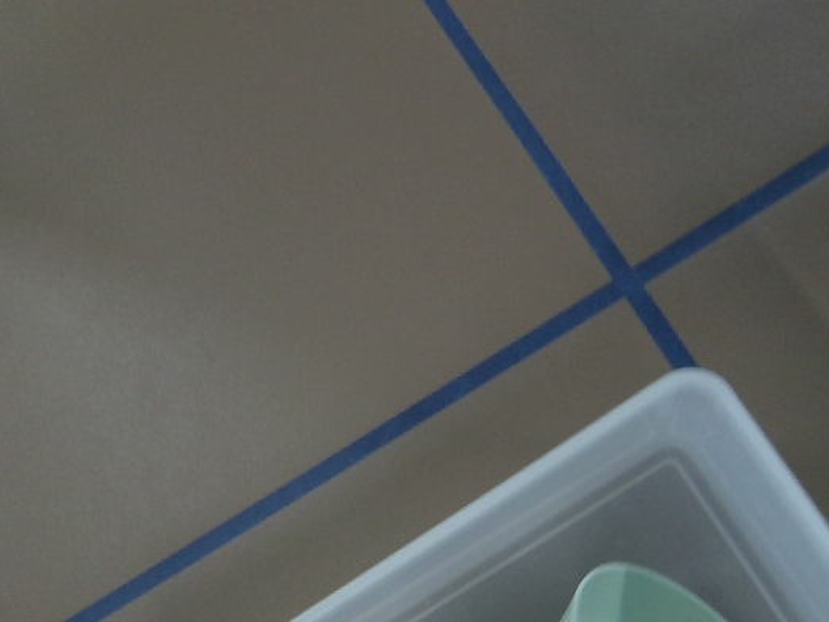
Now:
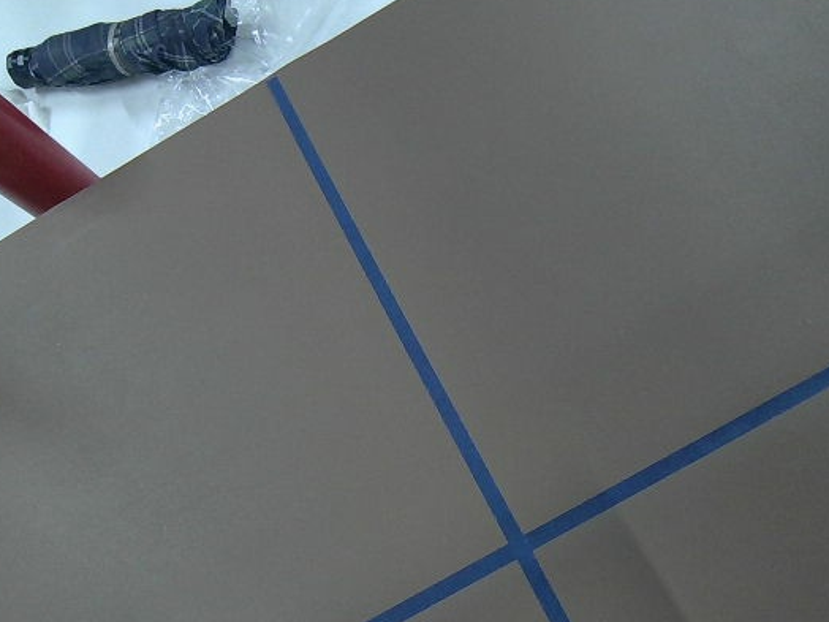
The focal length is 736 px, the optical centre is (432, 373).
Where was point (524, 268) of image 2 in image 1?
out of view
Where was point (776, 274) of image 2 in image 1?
out of view
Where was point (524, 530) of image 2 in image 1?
[632, 262]
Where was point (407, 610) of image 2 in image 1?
[491, 368]
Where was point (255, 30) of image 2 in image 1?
out of view
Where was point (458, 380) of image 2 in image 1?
[537, 98]
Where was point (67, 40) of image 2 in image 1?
out of view
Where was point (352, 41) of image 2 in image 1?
out of view
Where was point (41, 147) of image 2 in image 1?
out of view
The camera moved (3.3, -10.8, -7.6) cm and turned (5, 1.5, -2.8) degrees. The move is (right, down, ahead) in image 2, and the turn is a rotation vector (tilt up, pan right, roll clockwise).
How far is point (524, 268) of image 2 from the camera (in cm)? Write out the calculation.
Same point in image 1: out of view, so can't triangulate
Estimated depth ≈ 47.2 cm
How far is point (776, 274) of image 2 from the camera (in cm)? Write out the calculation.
Same point in image 1: out of view, so can't triangulate
Estimated depth ≈ 43.5 cm
